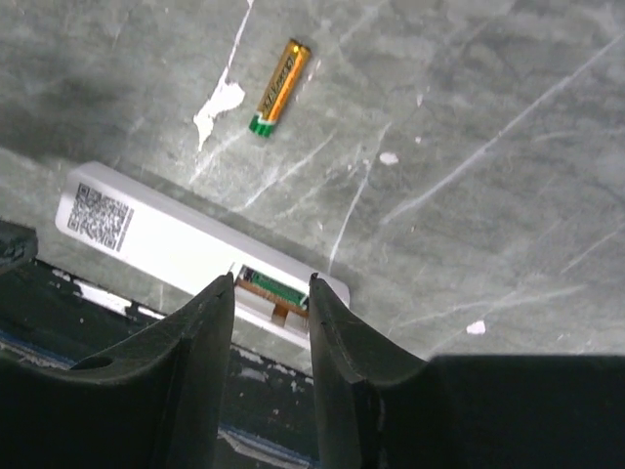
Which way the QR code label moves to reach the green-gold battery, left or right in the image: right.
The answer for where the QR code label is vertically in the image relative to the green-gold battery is down.
